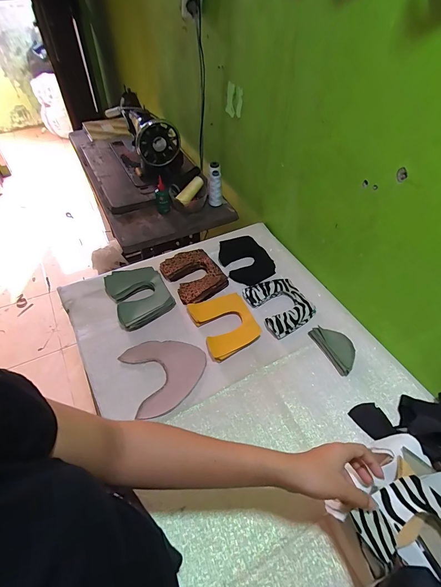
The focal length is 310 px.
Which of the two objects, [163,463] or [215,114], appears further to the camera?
[215,114]

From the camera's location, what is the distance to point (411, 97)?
1.599 ft

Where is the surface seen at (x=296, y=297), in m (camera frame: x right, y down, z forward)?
(0.188, 0.010, 0.769)

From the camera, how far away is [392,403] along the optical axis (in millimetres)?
608

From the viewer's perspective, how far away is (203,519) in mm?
489

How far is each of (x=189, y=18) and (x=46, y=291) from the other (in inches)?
58.83

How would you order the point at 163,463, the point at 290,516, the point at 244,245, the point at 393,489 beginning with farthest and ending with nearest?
the point at 244,245, the point at 290,516, the point at 393,489, the point at 163,463

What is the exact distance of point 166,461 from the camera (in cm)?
35.2

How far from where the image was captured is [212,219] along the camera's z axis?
102.6cm

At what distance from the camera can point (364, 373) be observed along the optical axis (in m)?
0.655

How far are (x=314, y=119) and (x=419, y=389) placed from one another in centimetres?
61.4

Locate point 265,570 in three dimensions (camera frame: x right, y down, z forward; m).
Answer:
(0.065, 0.401, 0.448)

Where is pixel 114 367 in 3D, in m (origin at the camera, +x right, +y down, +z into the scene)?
(-0.221, 0.155, 0.649)

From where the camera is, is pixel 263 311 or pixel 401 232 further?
pixel 263 311

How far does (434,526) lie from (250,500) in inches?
9.89

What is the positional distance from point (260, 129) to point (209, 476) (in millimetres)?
866

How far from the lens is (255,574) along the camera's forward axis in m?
0.446

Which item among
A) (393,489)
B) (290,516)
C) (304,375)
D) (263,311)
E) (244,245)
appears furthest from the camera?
(244,245)

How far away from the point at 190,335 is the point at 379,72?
0.606m

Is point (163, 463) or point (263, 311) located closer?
point (163, 463)

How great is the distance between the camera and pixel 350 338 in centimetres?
71.1

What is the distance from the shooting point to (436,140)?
0.478 metres

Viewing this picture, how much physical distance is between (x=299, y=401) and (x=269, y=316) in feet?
0.656
